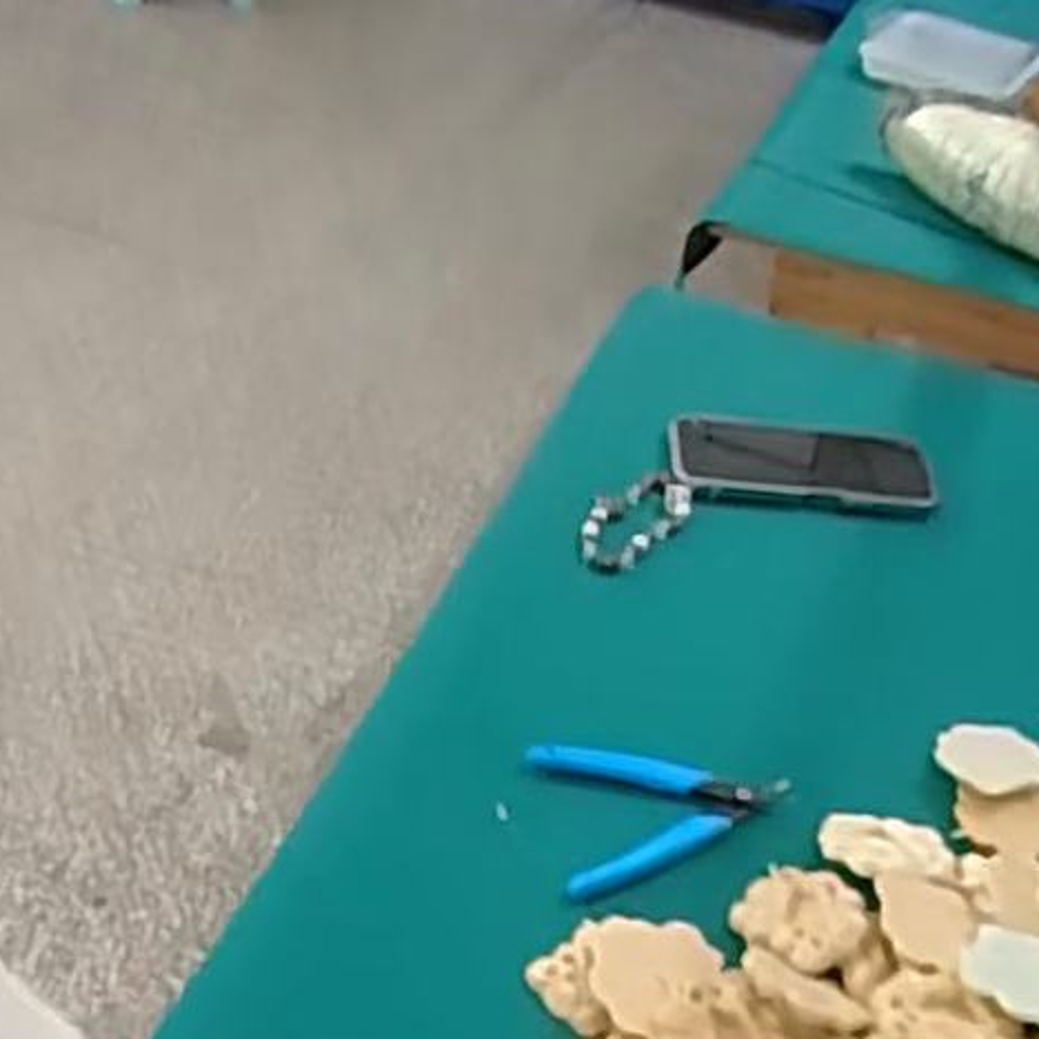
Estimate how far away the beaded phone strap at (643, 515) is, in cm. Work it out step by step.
Opposite edges: (584, 565), (685, 483)
True span parallel to the image plane ≈ 7.8 cm
Span in pixels = sqrt((685 - 584)^2 + (565 - 483)^2) = 130 px
Focal length ≈ 1520 px
Distance from the camera = focal length * true span / span in pixels = 1520 * 7.8 / 130 = 91.2 cm
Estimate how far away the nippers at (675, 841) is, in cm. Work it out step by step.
Opposite edges: (524, 759), (781, 789)
True span parallel to the image plane ≈ 12.4 cm
Span in pixels = sqrt((781 - 524)^2 + (789 - 759)^2) = 259 px
Distance from the camera = focal length * true span / span in pixels = 1520 * 12.4 / 259 = 72.8 cm
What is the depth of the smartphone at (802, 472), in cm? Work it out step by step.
Opposite edges: (666, 452), (935, 479)
True span parallel to the image plane ≈ 17.2 cm
Span in pixels = sqrt((935 - 666)^2 + (479 - 452)^2) = 270 px
Distance from the camera = focal length * true span / span in pixels = 1520 * 17.2 / 270 = 96.8 cm
